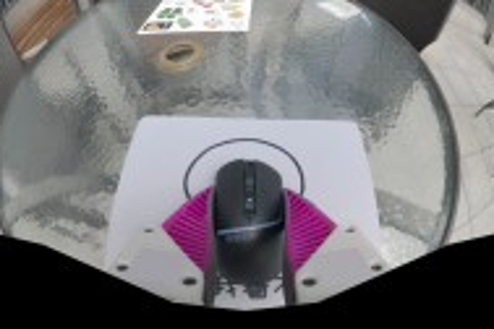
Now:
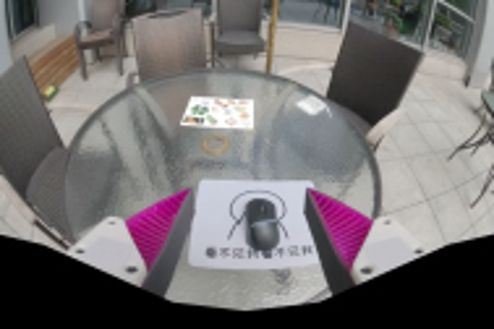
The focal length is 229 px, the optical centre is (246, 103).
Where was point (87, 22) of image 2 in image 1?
out of view
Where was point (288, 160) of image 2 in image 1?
[309, 80]
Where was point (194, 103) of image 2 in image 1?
[164, 6]
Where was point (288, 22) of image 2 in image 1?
out of view
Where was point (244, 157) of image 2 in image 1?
[227, 74]
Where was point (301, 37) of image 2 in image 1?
out of view
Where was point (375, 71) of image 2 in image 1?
out of view
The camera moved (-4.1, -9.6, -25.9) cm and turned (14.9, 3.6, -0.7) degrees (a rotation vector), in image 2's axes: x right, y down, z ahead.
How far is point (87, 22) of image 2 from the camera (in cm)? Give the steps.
In image 1: out of view, so can't triangulate
Depth ≈ 238.9 cm
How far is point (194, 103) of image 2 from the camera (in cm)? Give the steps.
In image 1: (164, 6)
Lens distortion: too large to triangulate
Depth ≈ 75.8 cm
